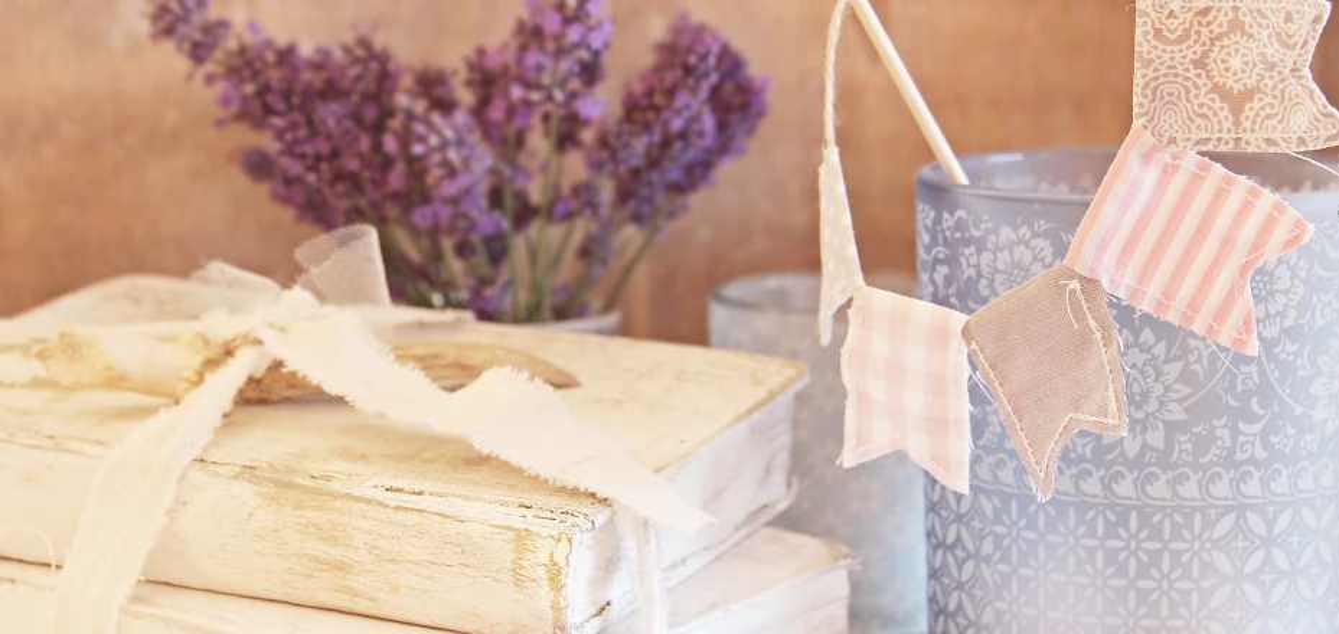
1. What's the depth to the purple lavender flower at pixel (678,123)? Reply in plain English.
It's 0.47 m away.
